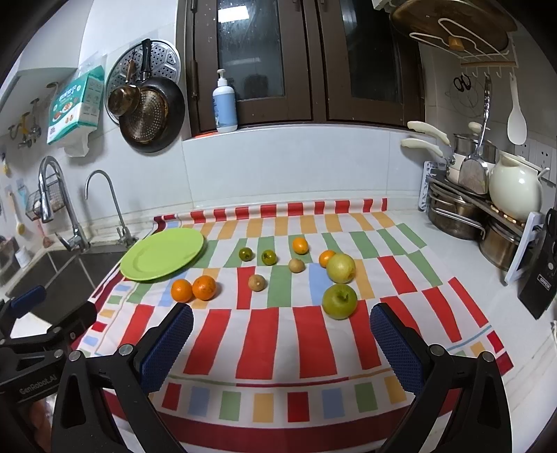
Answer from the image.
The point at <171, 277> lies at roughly 386 millimetres from the camera.
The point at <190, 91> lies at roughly 482 millimetres from the camera.
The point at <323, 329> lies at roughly 271 millimetres from the camera.
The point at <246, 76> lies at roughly 489 millimetres from the camera.
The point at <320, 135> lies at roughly 517 millimetres from the camera.
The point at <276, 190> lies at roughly 593 millimetres from the camera.
